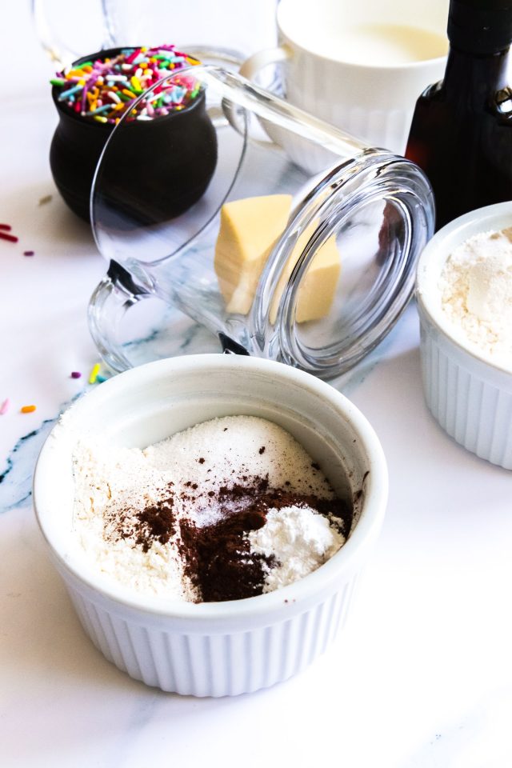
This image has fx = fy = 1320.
Q1. At what distance from the camera does the clear glass mug near x=257, y=243 appear?
A1. 37.9 cm

Q2. At what distance from the camera does the white ramekin near x=218, y=626 appear?
A2. 30.0 cm

Q3. At what distance from the camera does the black ceramic pot near x=134, y=162 appear?
A3. 41.4 cm

Q4. At what distance from the camera does the pat of butter near x=256, y=249 appear?
A4. 37.8 cm

Q5. At what distance from the camera does the spot at pixel x=246, y=369 appear?
A5. 35.5 cm

Q6. At what distance from the camera does the spot at pixel x=347, y=462 appear?
A6. 33.8 cm

Q7. Which of the two, the spot at pixel x=263, y=22 or the spot at pixel x=6, y=644, is further from the camera?
A7. the spot at pixel x=263, y=22

